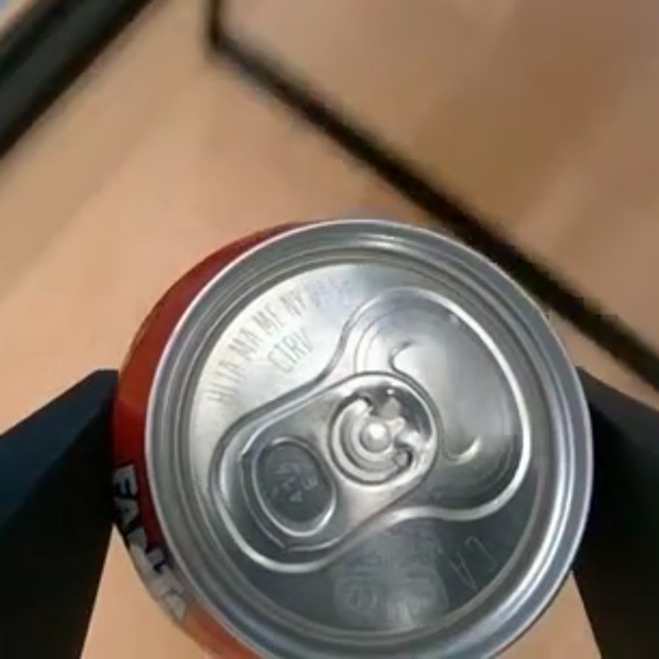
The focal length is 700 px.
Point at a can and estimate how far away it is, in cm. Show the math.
Pixel: (356, 444)
Edges: (115, 438), (589, 438)
Span in pixels = 589 - 115 = 474 px
Physical span ≈ 5.4 cm
Distance from the camera = focal length · physical span / span in pixels = 700 · 5.4 / 474 = 8.0 cm
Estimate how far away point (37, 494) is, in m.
0.07
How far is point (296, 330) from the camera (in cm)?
8.0
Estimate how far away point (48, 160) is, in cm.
23.0
